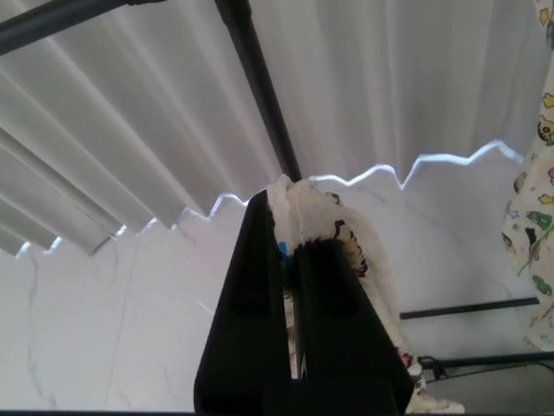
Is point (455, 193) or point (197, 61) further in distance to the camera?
point (455, 193)

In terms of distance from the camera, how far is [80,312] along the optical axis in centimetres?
141.3

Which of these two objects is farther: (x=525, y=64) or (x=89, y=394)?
(x=89, y=394)

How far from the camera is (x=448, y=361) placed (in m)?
1.038

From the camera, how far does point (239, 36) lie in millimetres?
289

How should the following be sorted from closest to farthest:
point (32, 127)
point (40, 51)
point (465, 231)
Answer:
point (40, 51)
point (32, 127)
point (465, 231)

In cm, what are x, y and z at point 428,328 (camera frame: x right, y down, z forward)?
(43.3, 34.8, 109.7)

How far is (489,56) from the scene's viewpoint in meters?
1.000

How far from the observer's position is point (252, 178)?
1.418 m

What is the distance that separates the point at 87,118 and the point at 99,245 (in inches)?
27.03

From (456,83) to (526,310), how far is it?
2.164 feet

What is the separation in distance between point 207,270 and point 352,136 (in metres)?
0.705

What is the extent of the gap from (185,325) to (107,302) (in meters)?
0.364

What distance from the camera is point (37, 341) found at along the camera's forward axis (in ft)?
4.564

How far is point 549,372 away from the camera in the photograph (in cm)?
97.5

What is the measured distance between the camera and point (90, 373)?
1.274 m

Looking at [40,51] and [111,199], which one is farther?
[111,199]

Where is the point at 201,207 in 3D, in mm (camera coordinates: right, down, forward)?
(-300, -1, 1449)

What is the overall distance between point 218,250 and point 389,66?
0.843 m

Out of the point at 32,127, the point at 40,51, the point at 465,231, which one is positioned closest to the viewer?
the point at 40,51

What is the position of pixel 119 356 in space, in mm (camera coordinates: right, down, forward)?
(-567, 536, 1284)

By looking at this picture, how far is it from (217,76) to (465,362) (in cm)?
102.9

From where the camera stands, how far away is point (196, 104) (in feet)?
3.598
